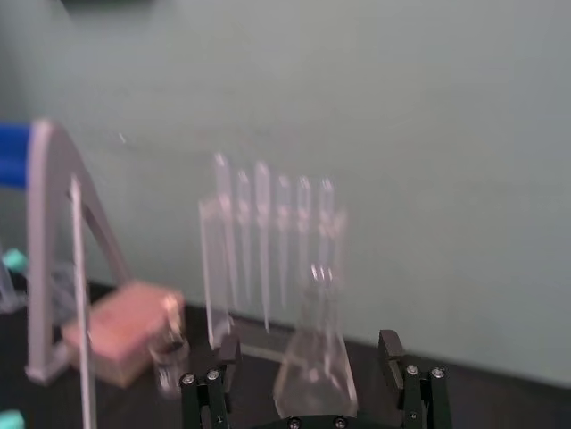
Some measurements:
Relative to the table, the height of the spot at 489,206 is 116 mm.
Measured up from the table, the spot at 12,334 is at 0 mm.
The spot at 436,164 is 180 mm above the table.
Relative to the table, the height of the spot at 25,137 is 259 mm.
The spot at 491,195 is 135 mm above the table.
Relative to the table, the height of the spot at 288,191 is 109 mm.
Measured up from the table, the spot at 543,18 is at 396 mm.
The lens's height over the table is 322 mm.
